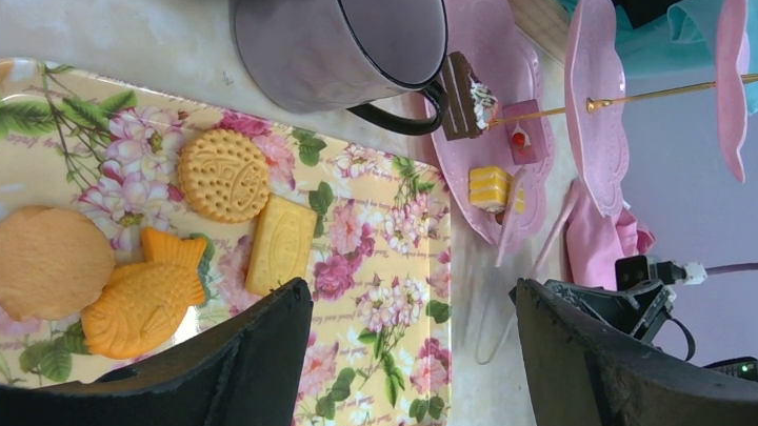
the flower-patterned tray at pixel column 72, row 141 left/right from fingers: 14 cm to the left
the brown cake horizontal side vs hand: right
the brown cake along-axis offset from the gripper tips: 24 cm
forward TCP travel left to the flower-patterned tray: 7 cm
